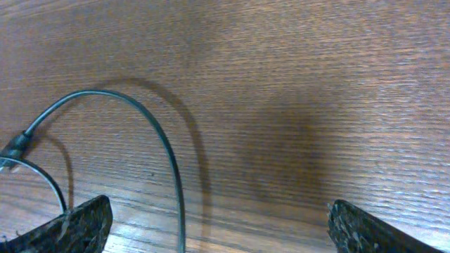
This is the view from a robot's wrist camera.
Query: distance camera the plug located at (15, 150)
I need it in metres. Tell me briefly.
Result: 0.18 m or so.
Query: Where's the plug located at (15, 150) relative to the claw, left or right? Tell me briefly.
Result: Left, I think.
